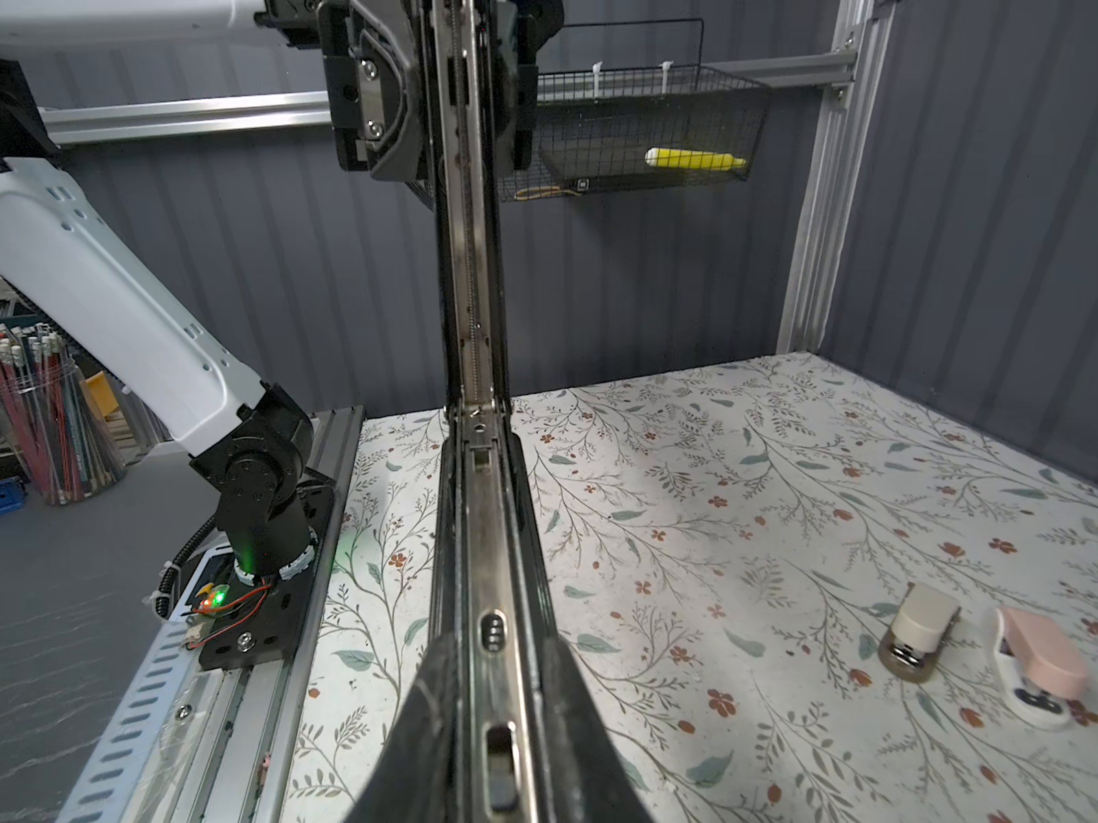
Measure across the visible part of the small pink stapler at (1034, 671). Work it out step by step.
Physical size ≈ 5.9 cm
Edge pixels: (1022, 719), (1048, 617)
Size in pixels = √((1048 − 1022)² + (719 − 617)²) = 105 px
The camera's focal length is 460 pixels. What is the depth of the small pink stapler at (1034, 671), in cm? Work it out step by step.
Depth = focal length × physical size ÷ size in pixels = 460 × 5.9 ÷ 105 = 25.8 cm
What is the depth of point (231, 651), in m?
0.34
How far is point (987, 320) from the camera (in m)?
0.53
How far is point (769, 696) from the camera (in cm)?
29.3
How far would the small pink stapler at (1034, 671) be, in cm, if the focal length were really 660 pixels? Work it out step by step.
Depth = focal length × physical size ÷ size in pixels = 660 × 5.9 ÷ 105 = 37.1 cm
